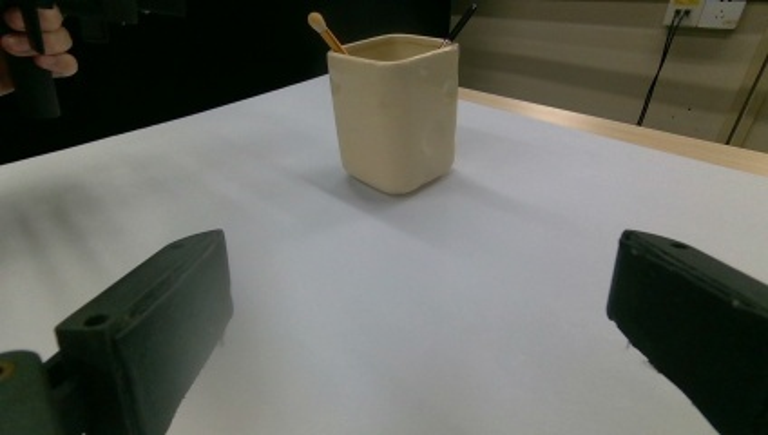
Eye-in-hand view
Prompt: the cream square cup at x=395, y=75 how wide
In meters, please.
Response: 0.098

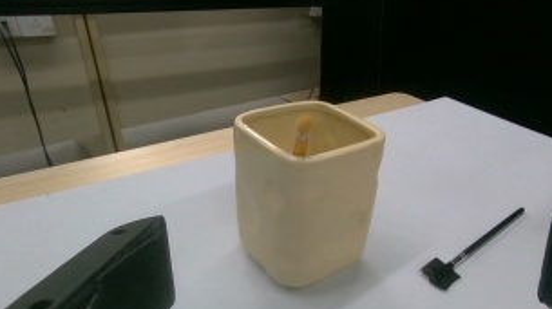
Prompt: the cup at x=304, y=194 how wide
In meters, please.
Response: 0.098

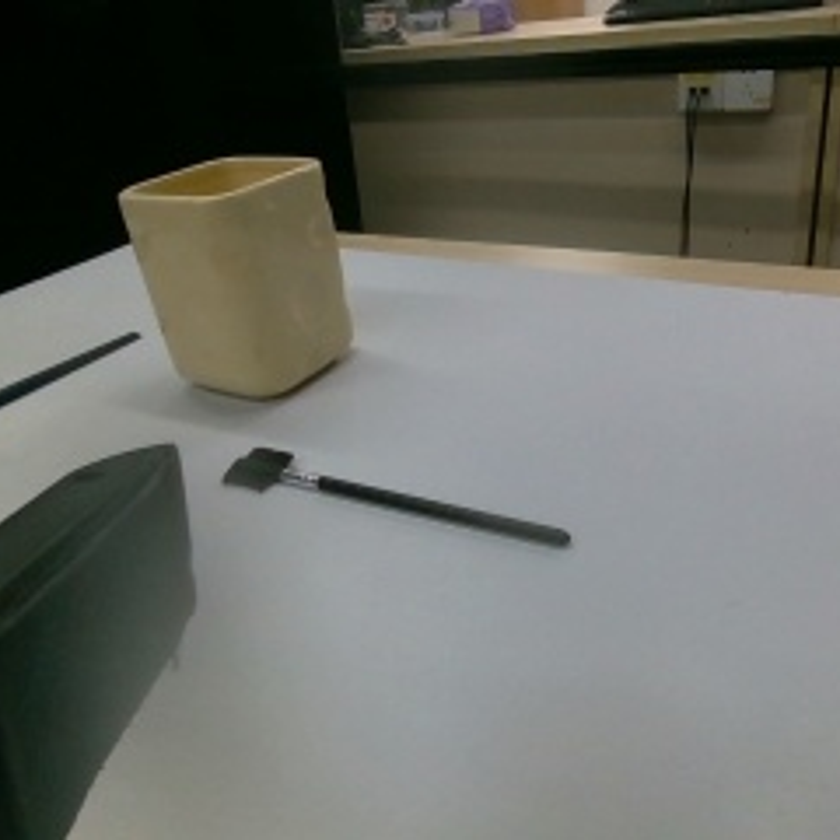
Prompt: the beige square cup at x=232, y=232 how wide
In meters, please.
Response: 0.099

